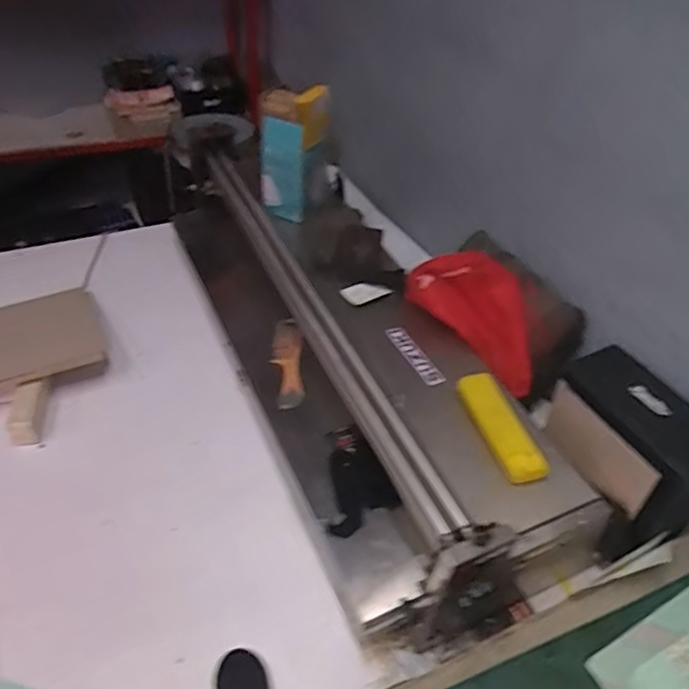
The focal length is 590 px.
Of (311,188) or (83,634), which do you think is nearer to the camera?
(83,634)

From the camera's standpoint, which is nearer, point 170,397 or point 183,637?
point 183,637

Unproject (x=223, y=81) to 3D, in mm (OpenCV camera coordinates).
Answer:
(-411, -891, 2003)

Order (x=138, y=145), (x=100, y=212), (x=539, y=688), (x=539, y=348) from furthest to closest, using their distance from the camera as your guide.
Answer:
(x=100, y=212)
(x=138, y=145)
(x=539, y=348)
(x=539, y=688)

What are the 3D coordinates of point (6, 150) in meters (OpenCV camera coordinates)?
(-1.207, -0.691, 2.113)

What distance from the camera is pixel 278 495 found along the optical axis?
0.955 m

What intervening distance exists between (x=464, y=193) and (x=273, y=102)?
685mm

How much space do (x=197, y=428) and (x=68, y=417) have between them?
24.5cm

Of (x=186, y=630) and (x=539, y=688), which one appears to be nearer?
(x=539, y=688)

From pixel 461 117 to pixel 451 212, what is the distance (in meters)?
0.283

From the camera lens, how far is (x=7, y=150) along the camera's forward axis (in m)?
2.098

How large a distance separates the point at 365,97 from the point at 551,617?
3.540ft

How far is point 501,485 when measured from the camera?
2.686ft

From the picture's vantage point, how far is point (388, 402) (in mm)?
870

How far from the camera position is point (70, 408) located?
1.090m

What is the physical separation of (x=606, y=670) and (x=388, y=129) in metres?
1.169

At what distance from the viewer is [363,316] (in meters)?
1.013

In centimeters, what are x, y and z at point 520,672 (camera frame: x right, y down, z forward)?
(22.0, 40.9, 73.8)

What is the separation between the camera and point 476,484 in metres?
0.827

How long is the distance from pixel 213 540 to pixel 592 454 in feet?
2.213

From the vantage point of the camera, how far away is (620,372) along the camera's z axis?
2.788ft

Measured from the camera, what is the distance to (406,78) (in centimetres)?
131.9

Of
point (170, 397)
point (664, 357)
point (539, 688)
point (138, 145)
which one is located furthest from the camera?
point (138, 145)
